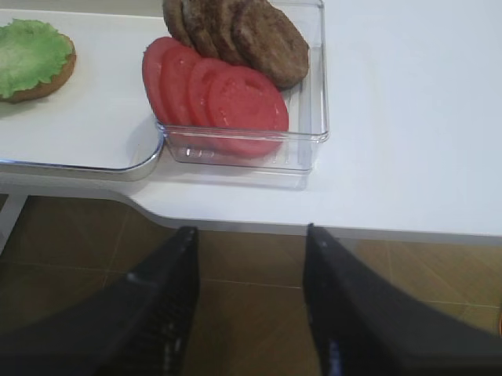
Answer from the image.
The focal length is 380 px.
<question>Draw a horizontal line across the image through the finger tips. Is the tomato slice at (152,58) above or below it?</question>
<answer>above</answer>
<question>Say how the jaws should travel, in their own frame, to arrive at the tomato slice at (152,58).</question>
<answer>left 7.5 centimeters, then up 4.4 centimeters, then forward 20.1 centimeters</answer>
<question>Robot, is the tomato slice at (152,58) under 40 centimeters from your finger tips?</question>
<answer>yes</answer>
